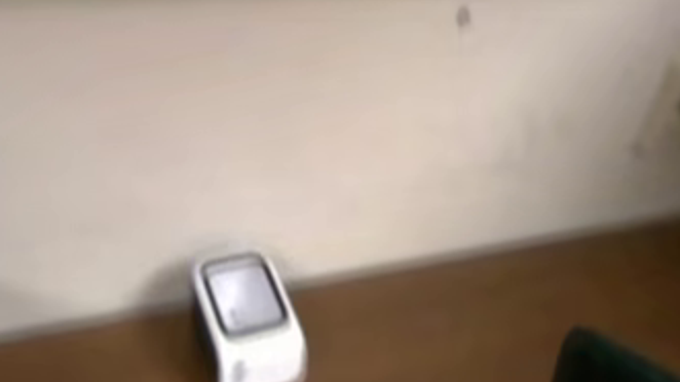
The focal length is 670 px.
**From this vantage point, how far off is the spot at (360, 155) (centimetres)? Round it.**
74

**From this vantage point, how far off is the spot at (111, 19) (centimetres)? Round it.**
52

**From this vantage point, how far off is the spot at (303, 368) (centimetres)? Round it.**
72

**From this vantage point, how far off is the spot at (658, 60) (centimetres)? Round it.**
88

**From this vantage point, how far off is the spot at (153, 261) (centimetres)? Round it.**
70

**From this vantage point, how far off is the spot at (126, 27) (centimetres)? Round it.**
53

